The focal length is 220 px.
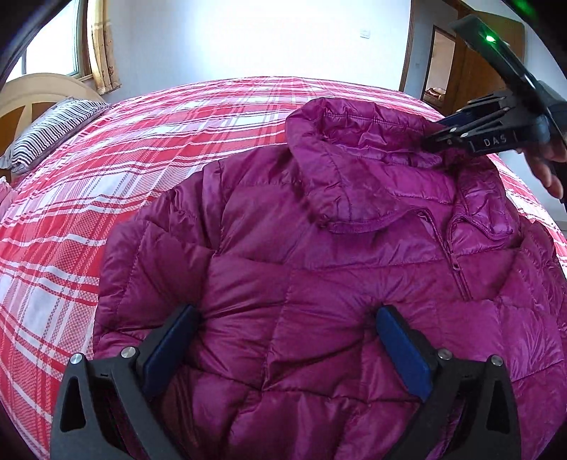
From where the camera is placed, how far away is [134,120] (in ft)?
1.228

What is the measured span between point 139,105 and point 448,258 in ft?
2.976

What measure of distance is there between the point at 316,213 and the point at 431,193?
12.6 centimetres

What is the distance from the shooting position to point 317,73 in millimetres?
1439

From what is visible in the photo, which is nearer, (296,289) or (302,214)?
(296,289)

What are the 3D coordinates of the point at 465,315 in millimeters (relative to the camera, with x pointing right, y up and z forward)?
(106, -43, 90)

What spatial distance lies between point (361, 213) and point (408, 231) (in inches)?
1.57

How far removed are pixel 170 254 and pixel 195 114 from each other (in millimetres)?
360

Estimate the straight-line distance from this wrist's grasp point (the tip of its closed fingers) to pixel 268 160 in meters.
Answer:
0.098

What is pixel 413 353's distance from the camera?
0.216 feet

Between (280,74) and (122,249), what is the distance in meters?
1.963

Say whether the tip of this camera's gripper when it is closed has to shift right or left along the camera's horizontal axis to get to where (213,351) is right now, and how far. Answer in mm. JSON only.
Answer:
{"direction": "left", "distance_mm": 32}

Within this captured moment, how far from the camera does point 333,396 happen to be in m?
0.075

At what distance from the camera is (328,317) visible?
9.6cm

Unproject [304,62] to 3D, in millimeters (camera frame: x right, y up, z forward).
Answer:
(159, 1526, 1360)

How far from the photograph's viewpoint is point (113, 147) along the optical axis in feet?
0.849

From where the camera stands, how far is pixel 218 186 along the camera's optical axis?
13.6 centimetres

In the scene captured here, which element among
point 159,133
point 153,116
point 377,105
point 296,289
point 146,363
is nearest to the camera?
point 146,363

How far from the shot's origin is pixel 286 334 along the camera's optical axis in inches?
3.56

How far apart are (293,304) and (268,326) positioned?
0.051ft

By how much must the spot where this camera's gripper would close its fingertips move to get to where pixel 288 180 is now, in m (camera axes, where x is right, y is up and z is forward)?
(0.002, 0.075, 0.006)

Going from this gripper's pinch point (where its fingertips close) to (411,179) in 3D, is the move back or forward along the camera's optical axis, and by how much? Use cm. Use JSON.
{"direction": "forward", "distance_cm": 3.9}

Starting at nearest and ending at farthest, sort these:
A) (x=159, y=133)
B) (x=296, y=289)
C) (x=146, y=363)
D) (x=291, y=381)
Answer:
(x=146, y=363) → (x=291, y=381) → (x=296, y=289) → (x=159, y=133)

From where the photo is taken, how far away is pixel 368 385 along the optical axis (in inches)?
3.00

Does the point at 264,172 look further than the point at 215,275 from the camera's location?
Yes

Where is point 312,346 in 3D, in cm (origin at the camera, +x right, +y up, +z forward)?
(1.2, -4.5, 8.8)

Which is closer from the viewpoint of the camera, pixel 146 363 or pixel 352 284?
pixel 146 363
